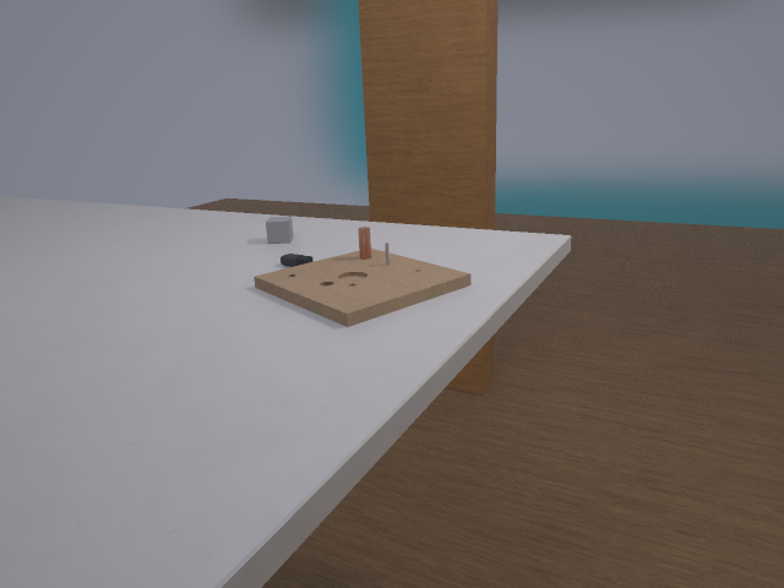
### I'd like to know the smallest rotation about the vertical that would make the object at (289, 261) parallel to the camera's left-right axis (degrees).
28

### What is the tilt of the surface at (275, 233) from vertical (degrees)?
0

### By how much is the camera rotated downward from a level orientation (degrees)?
19

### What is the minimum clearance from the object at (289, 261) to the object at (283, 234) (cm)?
13

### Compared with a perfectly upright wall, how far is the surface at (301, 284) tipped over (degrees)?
90

